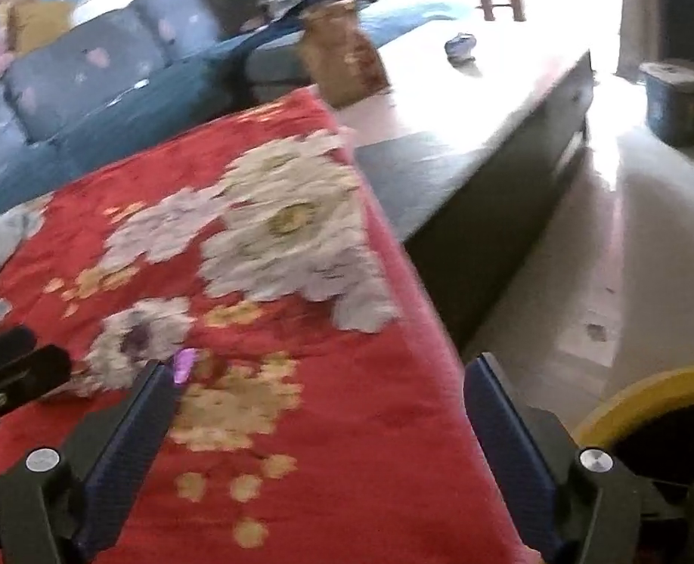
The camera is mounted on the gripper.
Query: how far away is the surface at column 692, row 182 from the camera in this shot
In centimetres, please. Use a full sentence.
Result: From the viewpoint of this photo, the surface at column 692, row 182 is 115.4 cm away.
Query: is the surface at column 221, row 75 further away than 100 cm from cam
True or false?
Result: true
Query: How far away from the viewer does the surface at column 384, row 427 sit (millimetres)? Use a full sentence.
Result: The surface at column 384, row 427 appears at a camera distance of 234 mm.
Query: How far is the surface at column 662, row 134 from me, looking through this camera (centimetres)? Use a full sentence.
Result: Looking through the camera, the surface at column 662, row 134 is about 133.9 cm away.
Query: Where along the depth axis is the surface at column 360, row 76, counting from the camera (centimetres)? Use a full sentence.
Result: The depth of the surface at column 360, row 76 is 103.7 cm.
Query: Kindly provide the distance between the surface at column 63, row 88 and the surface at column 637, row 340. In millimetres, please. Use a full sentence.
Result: The 3D distance between the surface at column 63, row 88 and the surface at column 637, row 340 comes to 2804 mm.
